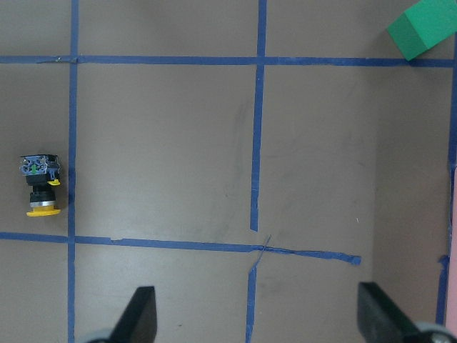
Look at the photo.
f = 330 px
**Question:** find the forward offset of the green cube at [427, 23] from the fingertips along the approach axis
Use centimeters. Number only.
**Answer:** 20.5

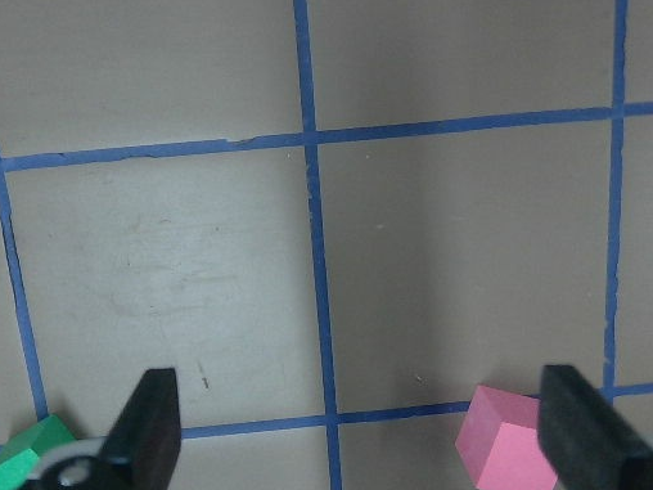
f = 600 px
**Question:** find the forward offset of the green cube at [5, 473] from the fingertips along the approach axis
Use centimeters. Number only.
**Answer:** 25.5

